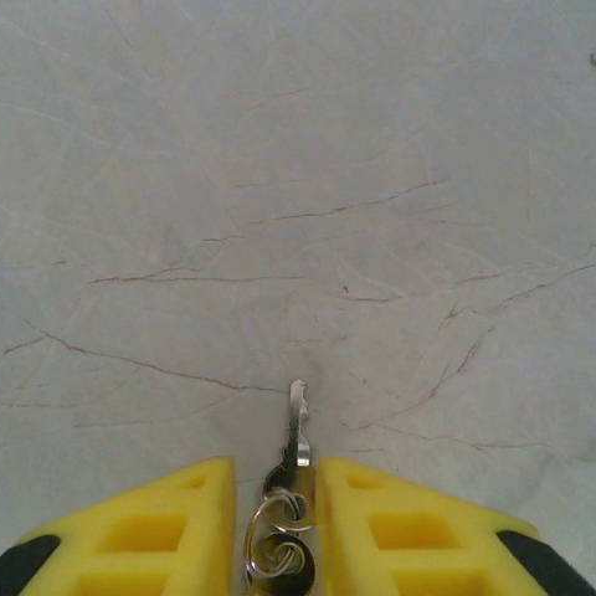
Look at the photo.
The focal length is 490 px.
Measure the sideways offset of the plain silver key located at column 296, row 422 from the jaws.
4 mm right
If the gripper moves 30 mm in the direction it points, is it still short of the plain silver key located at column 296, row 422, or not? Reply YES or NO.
NO
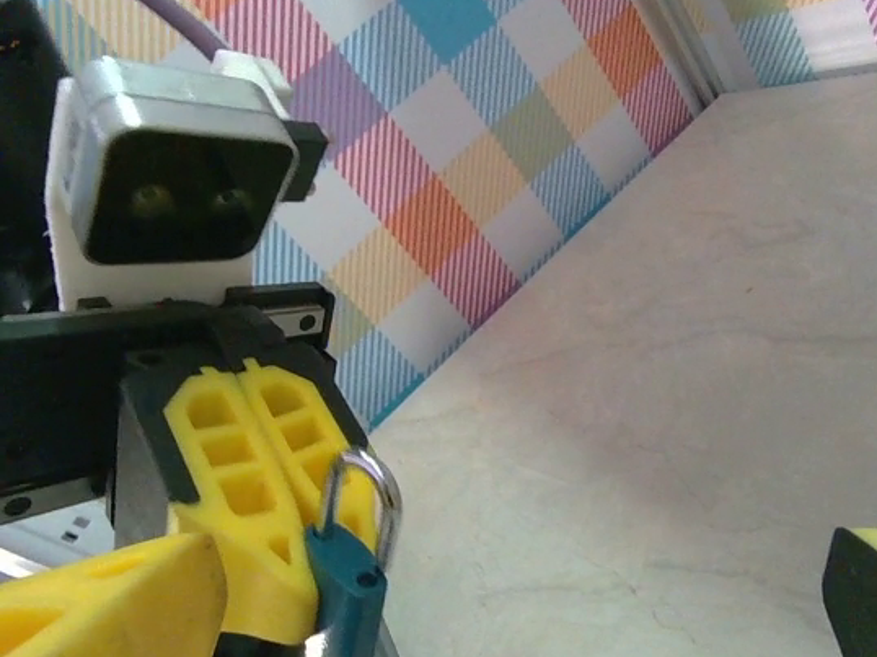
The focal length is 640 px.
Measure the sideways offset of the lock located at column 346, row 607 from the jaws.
36 mm left
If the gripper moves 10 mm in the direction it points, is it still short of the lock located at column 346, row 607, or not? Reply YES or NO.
YES
